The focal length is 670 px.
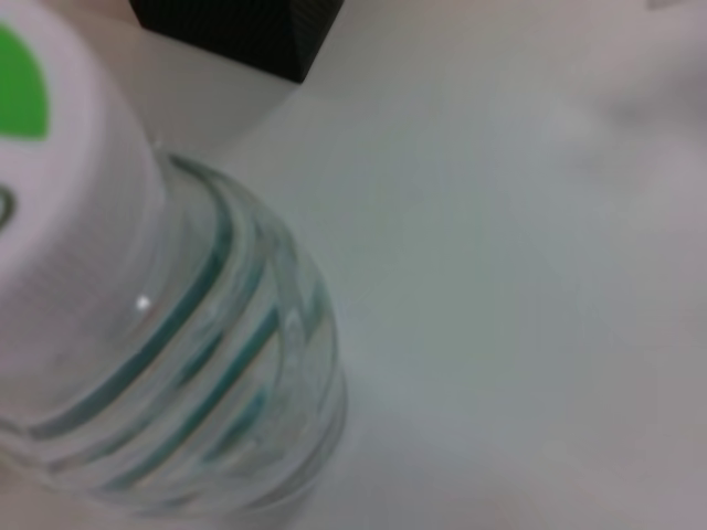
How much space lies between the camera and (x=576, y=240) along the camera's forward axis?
23.7 centimetres

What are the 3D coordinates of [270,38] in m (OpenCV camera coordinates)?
(-0.026, -0.080, 0.234)

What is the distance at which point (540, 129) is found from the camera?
25.3 cm

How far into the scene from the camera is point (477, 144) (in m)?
0.251

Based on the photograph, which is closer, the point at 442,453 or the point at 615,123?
the point at 442,453

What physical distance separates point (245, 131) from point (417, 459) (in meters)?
0.134

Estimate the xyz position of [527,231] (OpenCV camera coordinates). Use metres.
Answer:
(0.064, -0.013, 0.239)

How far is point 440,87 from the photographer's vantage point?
260 mm

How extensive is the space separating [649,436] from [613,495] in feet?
0.072

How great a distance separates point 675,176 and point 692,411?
3.31 inches

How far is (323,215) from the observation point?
243mm

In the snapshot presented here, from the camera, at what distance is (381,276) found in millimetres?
235

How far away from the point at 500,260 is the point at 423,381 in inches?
2.02

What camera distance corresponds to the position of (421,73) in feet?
0.861

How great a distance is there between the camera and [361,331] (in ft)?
0.748

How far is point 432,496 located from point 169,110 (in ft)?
0.555

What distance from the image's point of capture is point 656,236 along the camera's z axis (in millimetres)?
237

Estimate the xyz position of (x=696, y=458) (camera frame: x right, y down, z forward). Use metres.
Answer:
(0.109, 0.060, 0.212)

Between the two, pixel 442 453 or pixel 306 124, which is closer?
pixel 442 453

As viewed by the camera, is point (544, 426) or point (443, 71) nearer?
point (544, 426)

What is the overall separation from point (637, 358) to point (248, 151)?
0.506 ft
